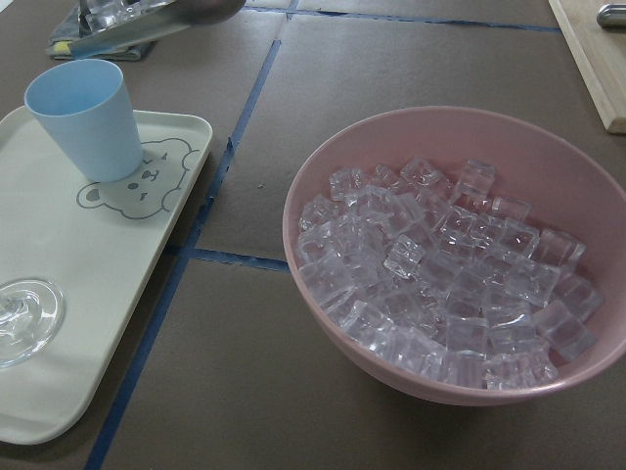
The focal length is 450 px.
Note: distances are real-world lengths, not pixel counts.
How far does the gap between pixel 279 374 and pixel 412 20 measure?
0.479 m

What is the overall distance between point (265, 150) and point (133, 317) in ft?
0.643

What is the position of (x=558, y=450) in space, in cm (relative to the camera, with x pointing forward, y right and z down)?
(27.0, 14.7, 12.7)

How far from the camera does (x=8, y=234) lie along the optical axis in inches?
15.00

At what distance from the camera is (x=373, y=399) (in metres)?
0.291

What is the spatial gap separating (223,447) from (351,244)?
0.147m

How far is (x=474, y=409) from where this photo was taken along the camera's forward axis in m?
0.286

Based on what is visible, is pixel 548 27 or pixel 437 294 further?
pixel 548 27

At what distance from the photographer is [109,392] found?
11.79 inches

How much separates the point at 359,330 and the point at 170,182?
9.97 inches

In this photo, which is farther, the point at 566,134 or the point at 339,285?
the point at 566,134

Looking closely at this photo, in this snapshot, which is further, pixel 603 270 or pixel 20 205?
pixel 20 205

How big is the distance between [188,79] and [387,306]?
14.85 inches

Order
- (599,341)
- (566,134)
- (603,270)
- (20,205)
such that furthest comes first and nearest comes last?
1. (566,134)
2. (20,205)
3. (603,270)
4. (599,341)

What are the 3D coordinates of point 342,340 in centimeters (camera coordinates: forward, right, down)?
(21.9, 1.4, 4.9)

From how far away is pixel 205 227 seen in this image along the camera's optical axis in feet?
1.250

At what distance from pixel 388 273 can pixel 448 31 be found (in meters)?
0.406

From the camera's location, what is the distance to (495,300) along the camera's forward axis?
0.907 ft

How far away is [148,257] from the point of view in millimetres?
362

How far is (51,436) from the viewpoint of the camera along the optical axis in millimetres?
276

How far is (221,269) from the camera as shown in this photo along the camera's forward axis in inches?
14.00

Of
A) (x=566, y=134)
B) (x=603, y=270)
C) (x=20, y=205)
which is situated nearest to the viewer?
(x=603, y=270)

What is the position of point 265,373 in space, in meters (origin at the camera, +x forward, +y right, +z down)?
(0.304, -0.032, 0.091)
